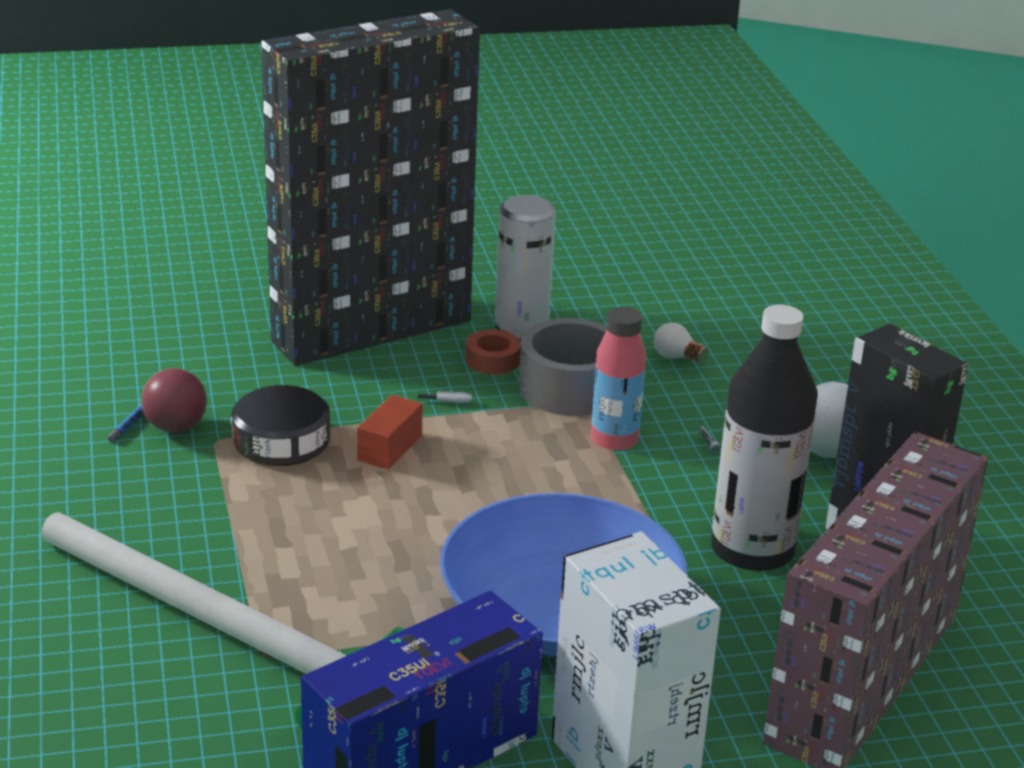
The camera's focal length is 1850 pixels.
Query: How far away from the viewer does the can at <280, 425> sit?
Result: About 1.58 meters from the camera.
Query: How much distance separates the camera from the spot at pixel <470, 713>?
Result: 1.25 meters from the camera.
Query: If I'm looking through this camera, how far away is the spot at pixel <481, 745>?
Result: The spot at pixel <481, 745> sits about 1.28 meters away.
Query: What's the z-distance of the plug at <448, 397> from the camera?
Result: Its depth is about 1.68 meters.
Query: is the spot at pixel <967, 438> nearer to camera compared to the box at <632, 659>
(yes/no)
Result: No
